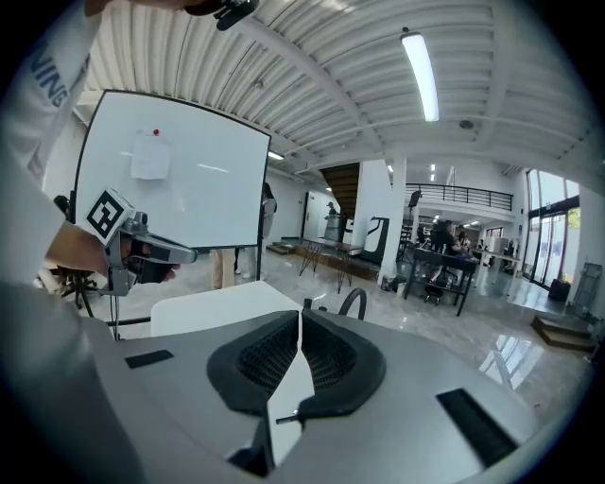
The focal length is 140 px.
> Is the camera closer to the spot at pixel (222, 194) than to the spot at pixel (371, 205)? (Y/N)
Y
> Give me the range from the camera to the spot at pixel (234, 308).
0.71 m
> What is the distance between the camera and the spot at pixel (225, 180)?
0.85 m
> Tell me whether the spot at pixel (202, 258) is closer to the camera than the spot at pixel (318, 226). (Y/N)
Y
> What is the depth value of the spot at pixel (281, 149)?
3.34 m
